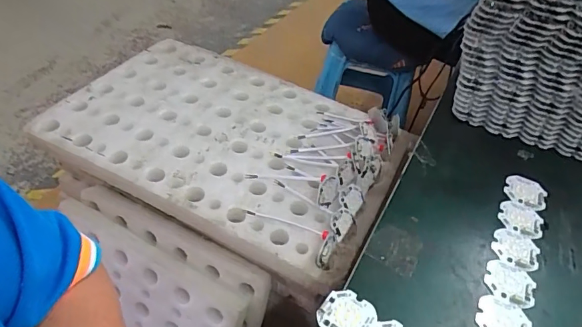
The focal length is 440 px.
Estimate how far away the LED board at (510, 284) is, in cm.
43.7
